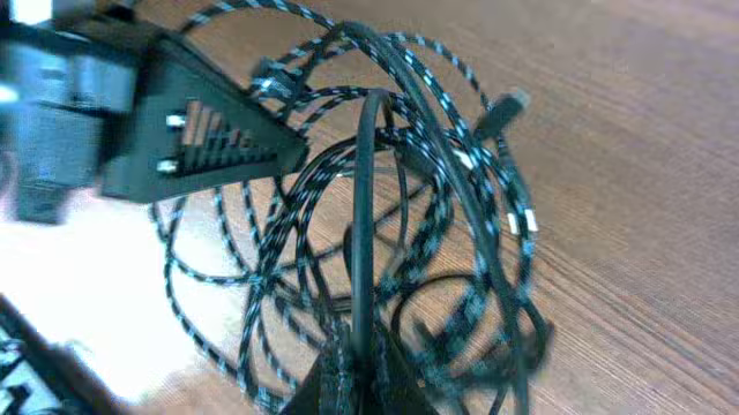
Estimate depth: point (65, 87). Depth: 11.2 cm.
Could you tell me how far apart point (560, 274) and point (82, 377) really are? approx 44.3 cm
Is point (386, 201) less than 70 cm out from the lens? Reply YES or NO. YES
